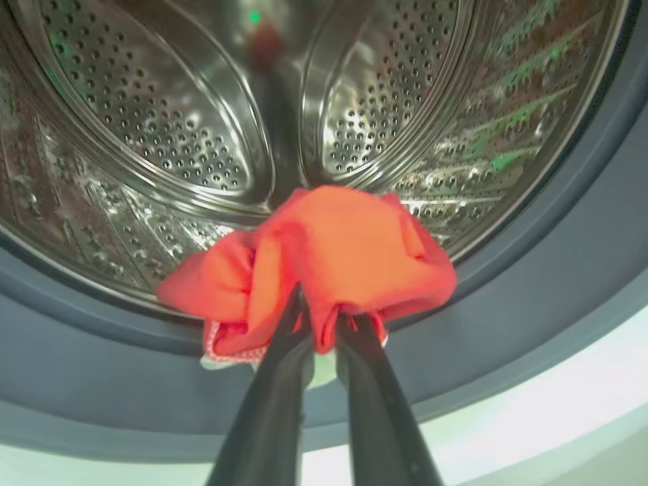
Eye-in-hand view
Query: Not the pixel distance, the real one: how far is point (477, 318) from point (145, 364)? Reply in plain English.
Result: The distance is about 0.188 m.
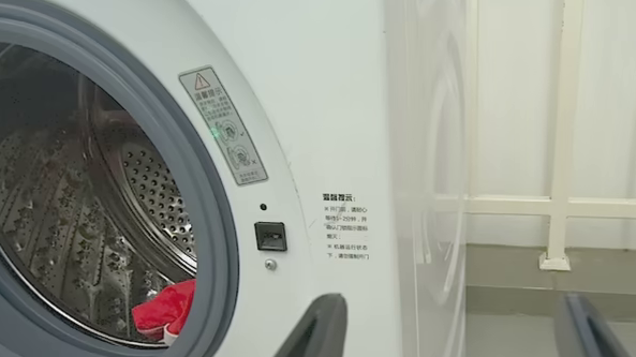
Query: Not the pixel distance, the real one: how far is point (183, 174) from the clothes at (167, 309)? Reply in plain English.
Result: The distance is about 0.181 m.
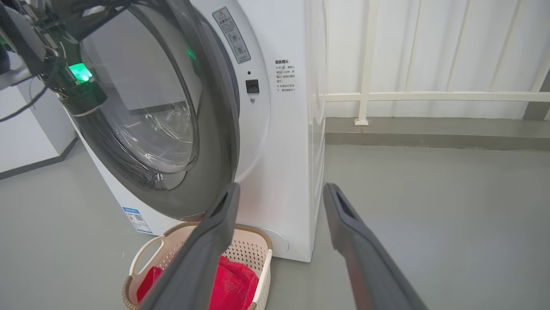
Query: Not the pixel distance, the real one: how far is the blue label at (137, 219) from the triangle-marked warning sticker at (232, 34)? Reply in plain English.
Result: The distance is about 0.644 m.
